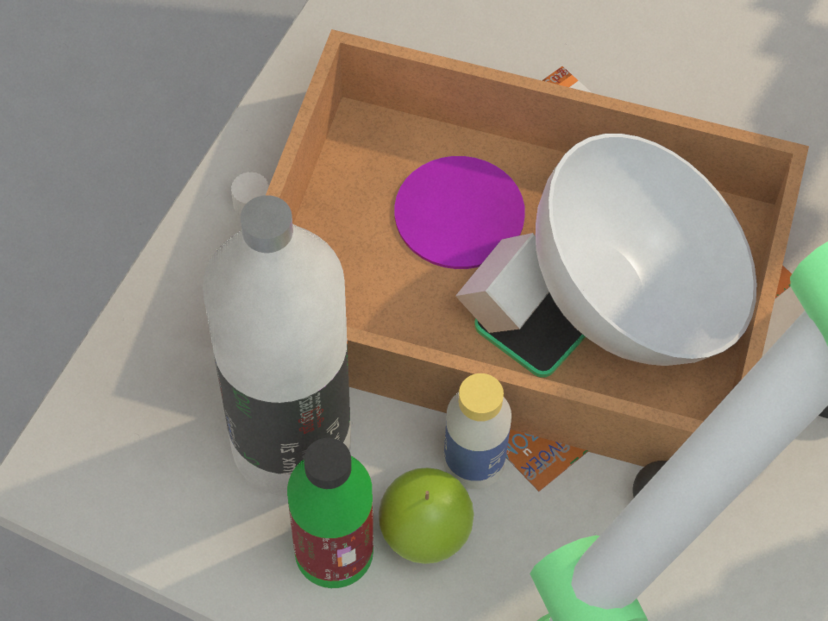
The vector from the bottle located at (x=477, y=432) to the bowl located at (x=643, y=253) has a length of 0.24m.
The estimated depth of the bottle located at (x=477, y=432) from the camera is 1.21m.
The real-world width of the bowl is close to 0.18m.
